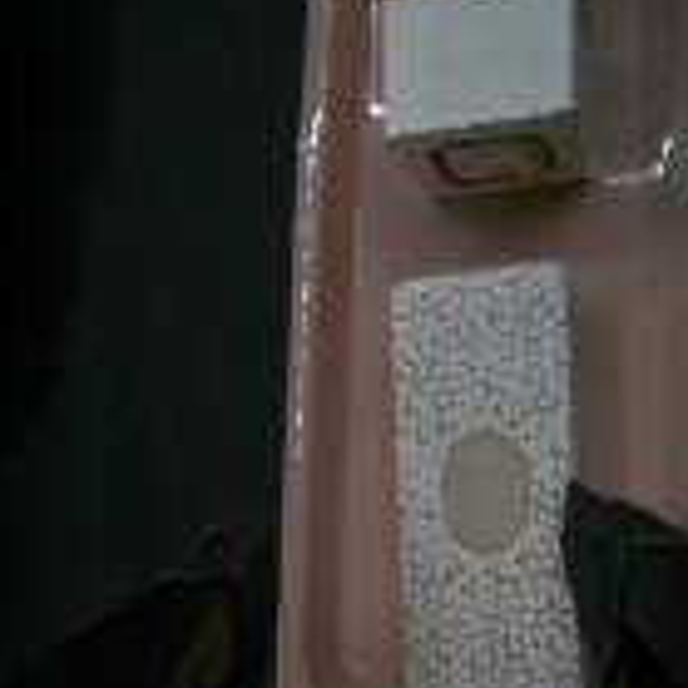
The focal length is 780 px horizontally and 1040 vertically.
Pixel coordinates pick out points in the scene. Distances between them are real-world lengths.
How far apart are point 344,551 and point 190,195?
0.294 feet

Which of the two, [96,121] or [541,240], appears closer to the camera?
[541,240]

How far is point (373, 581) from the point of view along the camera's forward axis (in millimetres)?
200

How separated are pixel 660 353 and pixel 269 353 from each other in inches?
4.02

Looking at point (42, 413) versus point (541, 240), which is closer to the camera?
point (541, 240)

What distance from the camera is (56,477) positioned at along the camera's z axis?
24.4cm

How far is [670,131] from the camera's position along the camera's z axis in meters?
0.18

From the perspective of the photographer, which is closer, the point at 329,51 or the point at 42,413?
the point at 329,51

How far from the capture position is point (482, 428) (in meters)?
0.17

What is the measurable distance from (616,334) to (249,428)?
100 mm

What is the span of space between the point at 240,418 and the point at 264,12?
0.09 meters

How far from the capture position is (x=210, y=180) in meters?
0.23

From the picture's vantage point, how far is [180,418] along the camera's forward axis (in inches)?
8.96

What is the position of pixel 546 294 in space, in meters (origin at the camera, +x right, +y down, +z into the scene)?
(0.043, -0.008, 0.164)

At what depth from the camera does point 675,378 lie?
176 millimetres

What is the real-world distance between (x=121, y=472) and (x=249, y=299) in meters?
0.06

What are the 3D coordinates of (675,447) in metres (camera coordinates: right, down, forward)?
(0.076, 0.018, 0.175)

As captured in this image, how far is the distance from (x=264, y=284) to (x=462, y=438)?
0.246 ft

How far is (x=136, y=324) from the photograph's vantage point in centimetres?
23.6

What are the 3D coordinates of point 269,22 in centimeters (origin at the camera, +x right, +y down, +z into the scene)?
(-2.0, -6.6, 22.4)

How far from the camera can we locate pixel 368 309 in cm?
20.6
